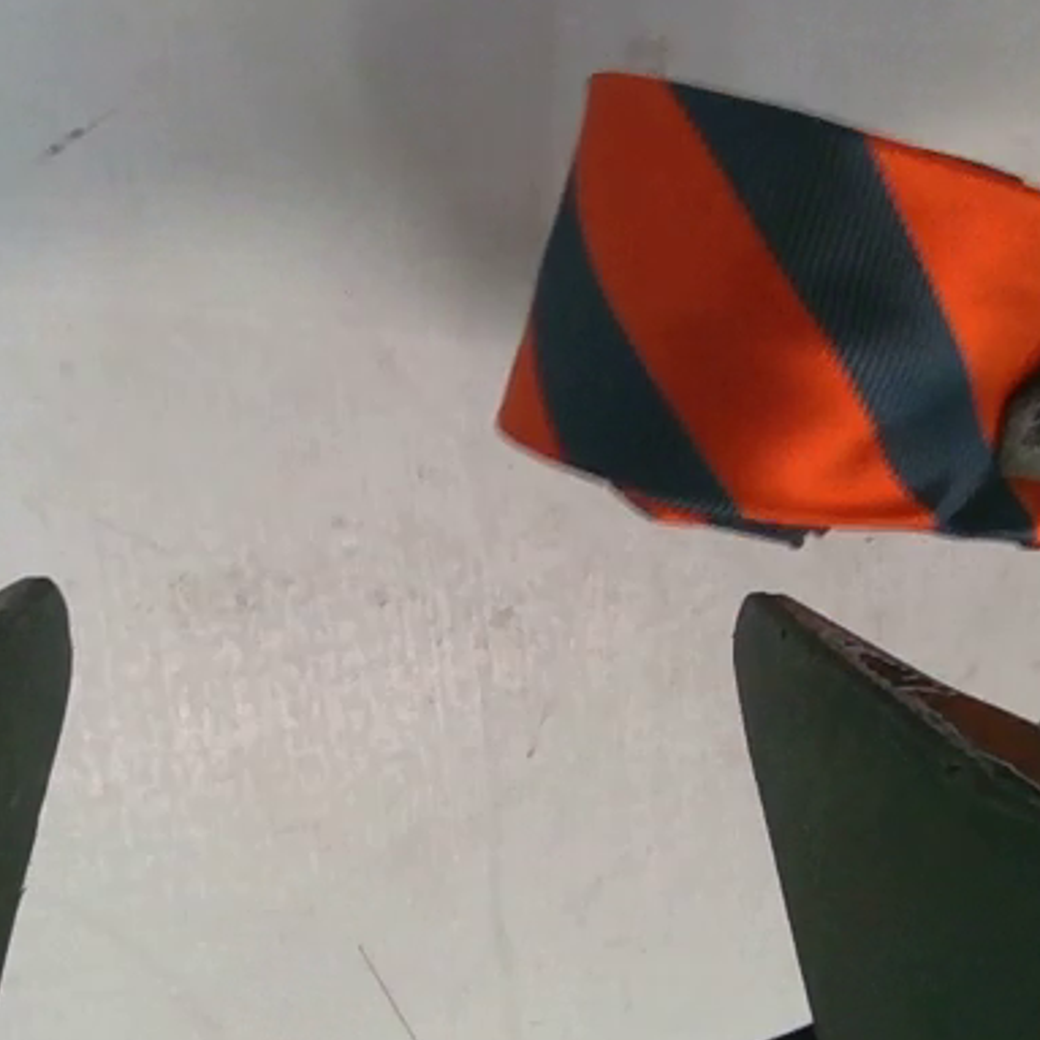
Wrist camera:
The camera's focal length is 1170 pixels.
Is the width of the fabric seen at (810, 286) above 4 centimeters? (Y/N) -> Y
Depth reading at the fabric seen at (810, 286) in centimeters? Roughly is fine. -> ~17 centimeters
